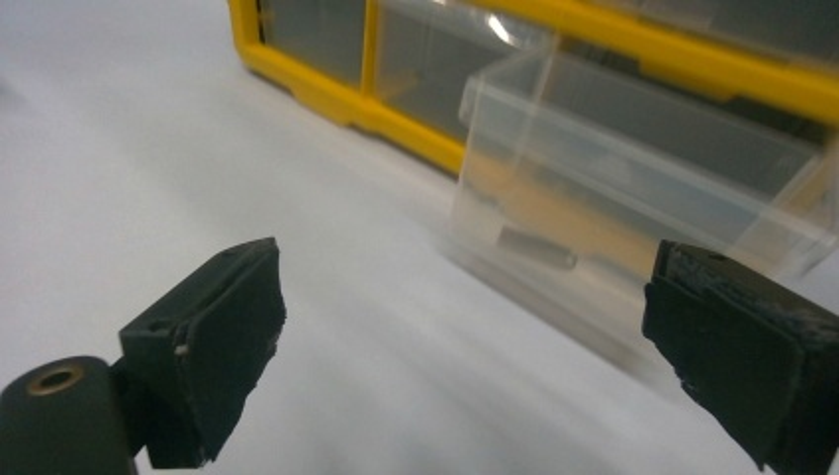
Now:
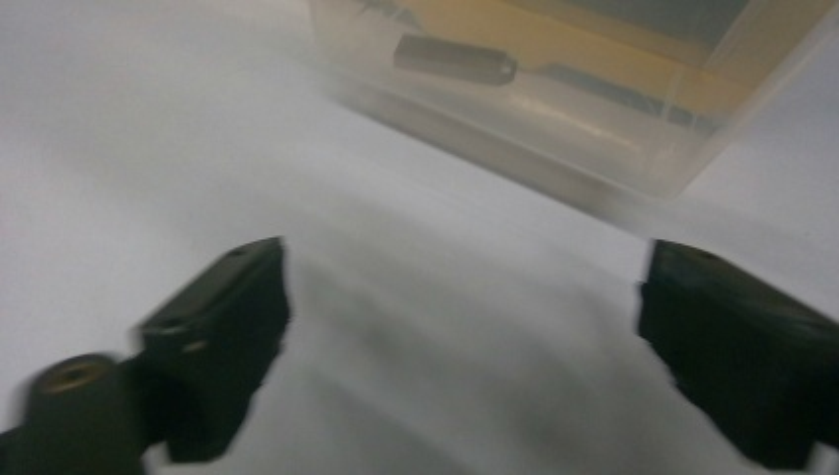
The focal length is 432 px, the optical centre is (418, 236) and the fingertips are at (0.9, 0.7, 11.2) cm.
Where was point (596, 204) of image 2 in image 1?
[626, 364]
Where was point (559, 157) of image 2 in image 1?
[601, 325]
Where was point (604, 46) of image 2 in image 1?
[640, 256]
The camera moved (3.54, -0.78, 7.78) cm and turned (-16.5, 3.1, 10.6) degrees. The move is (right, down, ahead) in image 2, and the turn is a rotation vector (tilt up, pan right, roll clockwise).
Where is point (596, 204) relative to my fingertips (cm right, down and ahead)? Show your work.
Same point in image 1: (626, 364)
Lens distortion: small
With the camera's turn undone = (626, 364) rotated by (16.5, -3.1, -10.6) degrees = (600, 199)
Shift in y = 199 − 204 = -5 px, too small to triangulate
Estimated depth ≈ 14.4 cm
Right of the camera = (x − centre x) × depth / focal length = (596 − 418) × 14.4 / 432 = 5.9 cm
Down from the camera = (y − centre y) × depth / focal length = (204 − 236) × 14.4 / 432 = -1.1 cm
From the fingertips = (right, down, depth) − fingertips = (5.9, -1.1, 14.4) − (0.9, 0.7, 11.2) = (5.0, -1.8, 3.2) cm
Between the fingers? no
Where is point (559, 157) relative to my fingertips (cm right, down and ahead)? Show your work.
Same point in image 1: (601, 325)
Lens distortion: small, but the shift is too small to rely on once the turn is undone
Estimated depth ≈ 15.4 cm
Right of the camera = (x − centre x) × depth / focal length = (559 − 418) × 15.4 / 432 = 5.0 cm
Down from the camera = (y − centre y) × depth / focal length = (157 − 236) × 15.4 / 432 = -2.8 cm
From the fingertips = (right, down, depth) − fingertips = (5.0, -2.8, 15.4) − (0.9, 0.7, 11.2) = (4.1, -3.5, 4.2) cm
Between the fingers? no
